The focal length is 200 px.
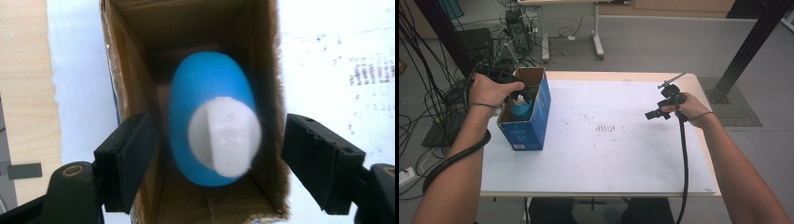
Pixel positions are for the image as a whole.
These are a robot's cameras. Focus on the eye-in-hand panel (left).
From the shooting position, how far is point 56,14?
270 millimetres

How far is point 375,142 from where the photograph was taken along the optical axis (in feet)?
0.992

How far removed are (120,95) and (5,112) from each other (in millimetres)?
283

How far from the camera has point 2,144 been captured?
29.5 cm

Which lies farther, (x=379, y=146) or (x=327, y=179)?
(x=379, y=146)

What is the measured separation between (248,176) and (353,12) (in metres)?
0.293

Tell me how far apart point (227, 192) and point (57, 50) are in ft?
0.929

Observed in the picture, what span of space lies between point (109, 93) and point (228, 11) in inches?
7.67

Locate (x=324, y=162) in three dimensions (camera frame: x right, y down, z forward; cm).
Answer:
(4.5, 1.8, 7.2)

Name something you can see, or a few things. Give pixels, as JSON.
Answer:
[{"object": "blue bottle", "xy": [210, 116]}, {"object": "white cap", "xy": [224, 136]}]

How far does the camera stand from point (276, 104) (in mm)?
122

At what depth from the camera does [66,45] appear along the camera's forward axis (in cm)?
27.2

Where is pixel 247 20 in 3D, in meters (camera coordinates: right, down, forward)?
(0.037, -0.069, 0.152)

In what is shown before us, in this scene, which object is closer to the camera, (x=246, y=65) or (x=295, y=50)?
(x=246, y=65)

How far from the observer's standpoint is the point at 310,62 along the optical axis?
0.947ft

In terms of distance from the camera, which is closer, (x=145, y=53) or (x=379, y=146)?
(x=145, y=53)

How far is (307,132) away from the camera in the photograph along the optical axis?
80mm

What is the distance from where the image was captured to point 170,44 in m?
0.234
